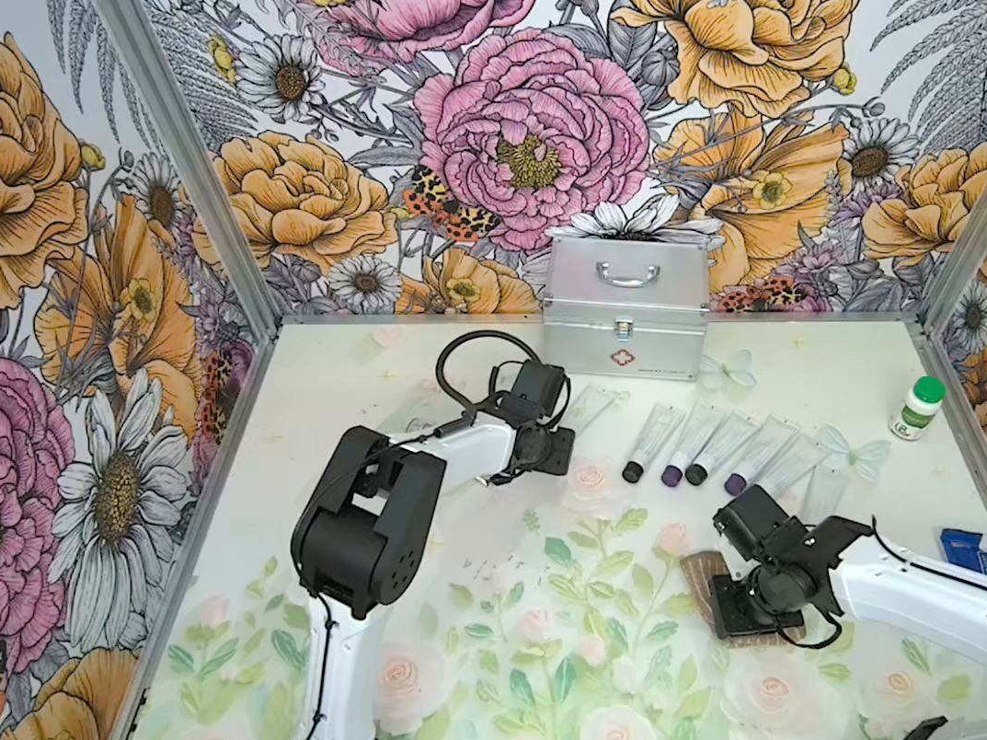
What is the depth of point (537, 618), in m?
0.896
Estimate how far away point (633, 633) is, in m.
0.886
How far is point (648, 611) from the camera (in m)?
0.903
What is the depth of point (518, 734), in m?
0.811
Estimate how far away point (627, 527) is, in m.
0.982
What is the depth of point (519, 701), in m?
0.832
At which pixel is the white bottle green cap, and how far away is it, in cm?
(912, 420), 103.4 cm
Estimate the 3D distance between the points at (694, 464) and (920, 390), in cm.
34.4
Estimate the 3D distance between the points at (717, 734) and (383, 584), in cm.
47.9
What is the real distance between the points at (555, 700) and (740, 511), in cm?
33.5
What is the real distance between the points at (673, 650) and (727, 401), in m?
0.417
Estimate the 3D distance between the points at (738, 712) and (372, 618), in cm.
47.8
